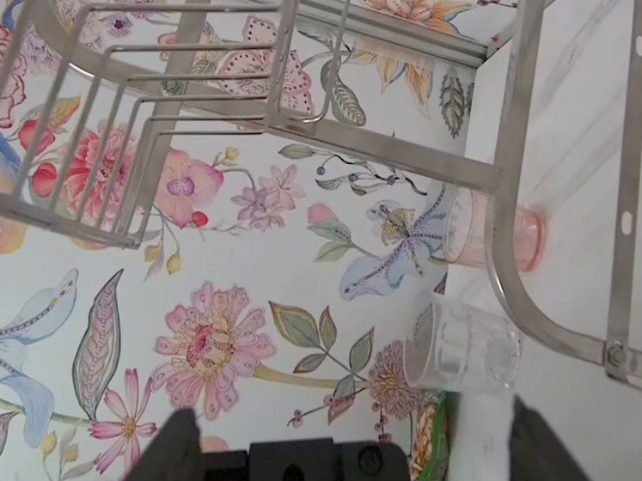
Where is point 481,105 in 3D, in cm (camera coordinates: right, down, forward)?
(22.3, -17.7, 76.9)

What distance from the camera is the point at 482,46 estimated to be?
834 millimetres

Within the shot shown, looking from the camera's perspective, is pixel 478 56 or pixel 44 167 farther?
pixel 478 56

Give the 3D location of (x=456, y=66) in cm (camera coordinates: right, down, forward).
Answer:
(21.4, -25.7, 86.5)

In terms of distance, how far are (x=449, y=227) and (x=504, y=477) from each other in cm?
36.9

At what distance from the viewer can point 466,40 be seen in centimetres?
83.2

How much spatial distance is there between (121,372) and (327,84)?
0.449 meters

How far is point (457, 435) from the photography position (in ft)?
2.212

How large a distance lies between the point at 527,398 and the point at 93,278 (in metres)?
0.539

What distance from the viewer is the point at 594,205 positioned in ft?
1.558

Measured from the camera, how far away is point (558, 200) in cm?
53.4

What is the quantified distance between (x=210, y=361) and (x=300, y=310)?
0.129m

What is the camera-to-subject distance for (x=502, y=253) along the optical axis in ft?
0.970

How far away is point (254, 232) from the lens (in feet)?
2.674

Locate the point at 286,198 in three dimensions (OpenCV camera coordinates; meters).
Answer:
(-0.047, -0.061, 0.824)

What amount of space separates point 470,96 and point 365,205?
234 millimetres

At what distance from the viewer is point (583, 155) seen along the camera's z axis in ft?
1.651

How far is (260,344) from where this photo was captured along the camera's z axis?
81.1 cm

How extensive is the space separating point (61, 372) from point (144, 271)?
5.60 inches
